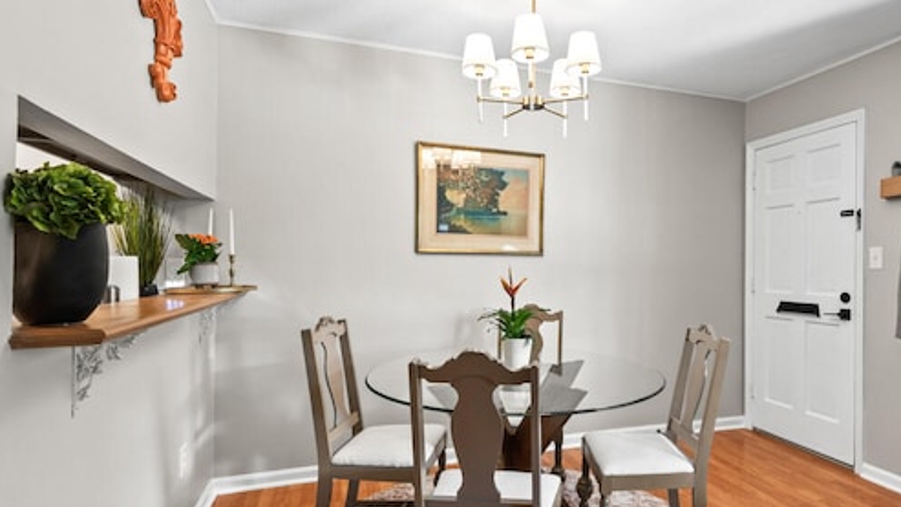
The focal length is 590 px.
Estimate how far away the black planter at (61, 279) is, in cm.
118.9
